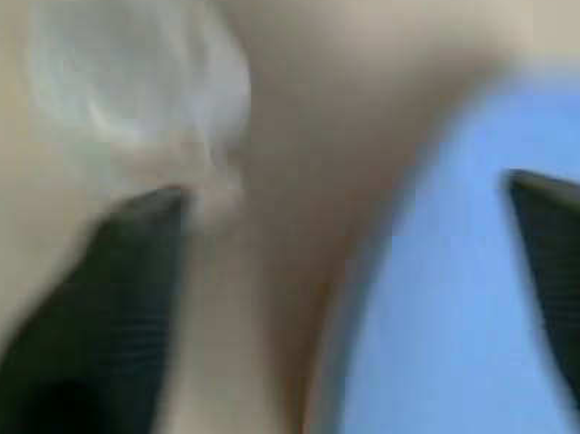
Q1. How far apart are the surface at (141, 219) and the surface at (568, 220) in real space, point to point?
A1. about 0.060 m

Q2. Guess how far the surface at (568, 220) is from the lens.
A2. about 0.081 m

Q3. Tell me how far into the scene the surface at (122, 279) sits, measured from the camera.
A3. about 0.070 m

Q4. Looking at this photo, what's the depth of the surface at (552, 248)?
A4. about 0.086 m

Q5. Between the surface at (552, 248) and the surface at (122, 279), how far is it?
A5. about 0.061 m

Q6. What's the camera depth reading for the surface at (141, 219)?
A6. about 0.081 m

Q7. Distance of the surface at (68, 277) from camera < 0.04 m? True or false?
A7. false

